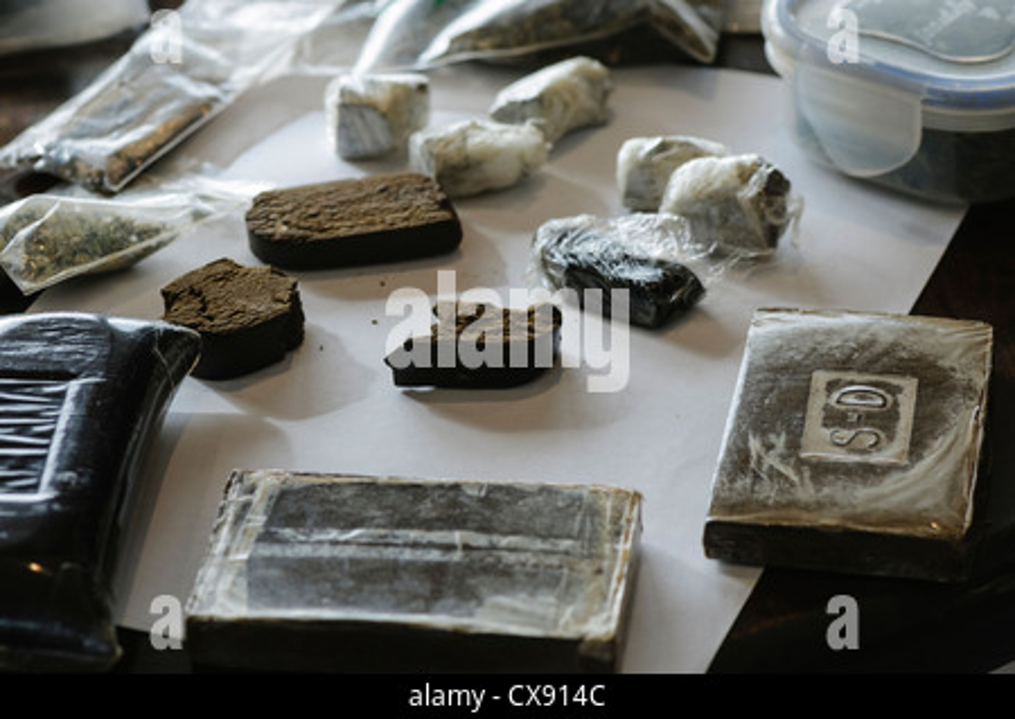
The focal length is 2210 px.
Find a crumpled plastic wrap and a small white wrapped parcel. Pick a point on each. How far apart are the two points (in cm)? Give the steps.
Crumpled plastic wrap: at (621, 262), depth ≈ 70.3 cm
Small white wrapped parcel: at (479, 154), depth ≈ 76.3 cm
Gap in the image plane ≈ 6.1 cm
Depth gap = 76.3 - 70.3 = 6.0 cm
Straight-line distance = √(gap in the image plane² + depth gap²) = √(6.1² + 6.0²) = 8.6 cm
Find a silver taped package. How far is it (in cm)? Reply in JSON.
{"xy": [853, 445], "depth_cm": 61.4}
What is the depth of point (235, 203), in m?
0.768
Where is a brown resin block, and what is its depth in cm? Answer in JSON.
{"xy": [413, 575], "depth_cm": 58.6}
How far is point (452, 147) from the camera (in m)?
0.764
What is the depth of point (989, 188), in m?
0.739
